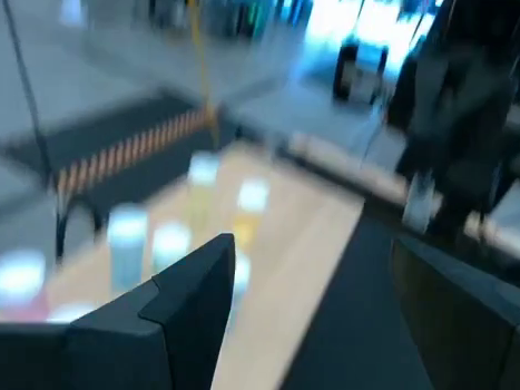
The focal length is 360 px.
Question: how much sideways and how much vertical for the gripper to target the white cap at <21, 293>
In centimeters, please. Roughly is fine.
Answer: 15 cm to the left, then 7 cm down.

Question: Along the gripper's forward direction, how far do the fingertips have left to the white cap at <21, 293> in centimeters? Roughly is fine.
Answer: Approximately 7 cm.

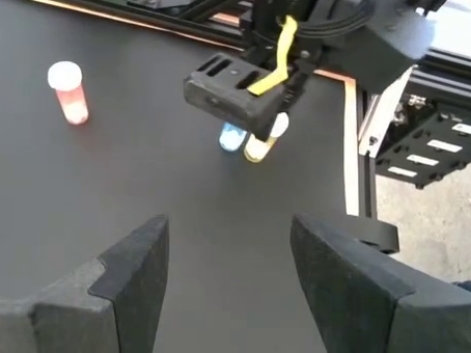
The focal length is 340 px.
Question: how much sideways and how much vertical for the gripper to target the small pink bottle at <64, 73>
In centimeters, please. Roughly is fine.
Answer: 12 cm to the left, then 4 cm up.

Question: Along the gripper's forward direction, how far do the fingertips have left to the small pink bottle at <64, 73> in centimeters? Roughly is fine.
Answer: Approximately 20 cm.

